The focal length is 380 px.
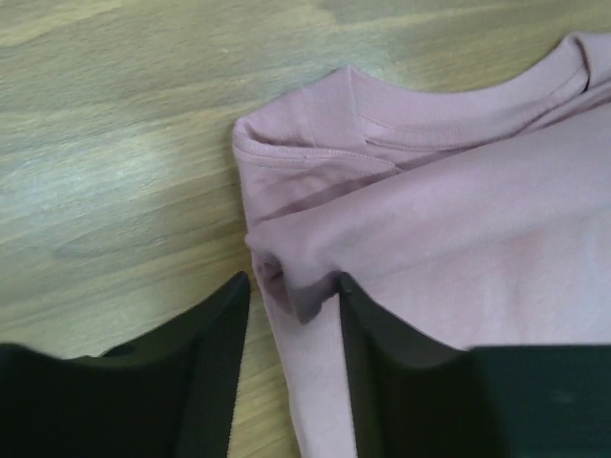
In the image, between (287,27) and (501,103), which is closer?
(287,27)

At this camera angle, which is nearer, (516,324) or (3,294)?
(3,294)

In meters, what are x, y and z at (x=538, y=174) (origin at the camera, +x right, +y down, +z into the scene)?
(0.115, -0.030, 0.185)

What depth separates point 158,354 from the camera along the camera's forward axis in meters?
0.071

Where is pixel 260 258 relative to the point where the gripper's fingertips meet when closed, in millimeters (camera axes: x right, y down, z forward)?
(-13, -9, 3)

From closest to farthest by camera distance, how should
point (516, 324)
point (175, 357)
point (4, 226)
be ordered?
point (175, 357), point (4, 226), point (516, 324)

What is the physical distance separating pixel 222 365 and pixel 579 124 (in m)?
0.212

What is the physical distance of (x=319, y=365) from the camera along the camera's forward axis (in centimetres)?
17.7

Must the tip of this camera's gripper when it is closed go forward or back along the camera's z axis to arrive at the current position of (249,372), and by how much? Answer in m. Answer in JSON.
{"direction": "forward", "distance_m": 0.041}

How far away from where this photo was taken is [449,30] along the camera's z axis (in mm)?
179

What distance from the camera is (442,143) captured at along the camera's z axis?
188 mm

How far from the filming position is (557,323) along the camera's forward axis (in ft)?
0.756

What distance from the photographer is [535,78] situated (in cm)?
19.6

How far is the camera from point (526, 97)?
0.196 metres

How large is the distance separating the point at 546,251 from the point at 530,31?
0.120 m

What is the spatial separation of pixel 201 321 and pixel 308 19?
0.135m

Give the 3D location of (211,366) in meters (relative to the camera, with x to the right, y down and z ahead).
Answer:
(-0.023, 0.032, 0.090)

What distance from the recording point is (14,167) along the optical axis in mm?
144

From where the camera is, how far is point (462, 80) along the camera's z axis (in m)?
0.186

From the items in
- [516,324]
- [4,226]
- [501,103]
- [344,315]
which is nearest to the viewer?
[344,315]

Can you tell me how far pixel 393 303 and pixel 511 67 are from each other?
0.450 feet

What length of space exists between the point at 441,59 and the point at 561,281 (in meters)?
0.151

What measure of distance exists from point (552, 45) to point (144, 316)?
24.8 cm

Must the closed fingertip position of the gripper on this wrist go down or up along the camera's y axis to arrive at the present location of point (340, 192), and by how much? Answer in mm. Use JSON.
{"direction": "up", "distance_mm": 38}

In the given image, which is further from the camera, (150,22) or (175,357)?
(150,22)

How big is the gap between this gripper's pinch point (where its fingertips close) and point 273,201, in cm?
3.9

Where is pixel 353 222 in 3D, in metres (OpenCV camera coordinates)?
(0.018, -0.004, 0.151)
